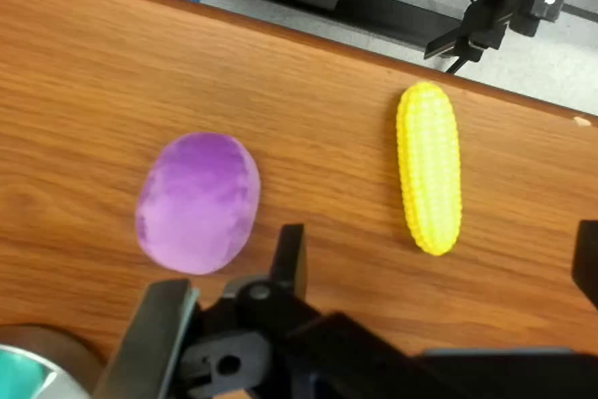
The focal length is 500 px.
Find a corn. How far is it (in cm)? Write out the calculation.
Location: (430, 168)
Endpoints: (425, 81), (433, 255)
Apparent size = √((433 - 425)² + (255 - 81)²) = 174 px
Physical size ≈ 9.9 cm
Depth = focal length × physical size / apparent size = 500 × 9.9 / 174 = 28.4 cm
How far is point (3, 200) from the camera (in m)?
0.267
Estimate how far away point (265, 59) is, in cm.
26.9
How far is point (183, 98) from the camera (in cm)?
26.7
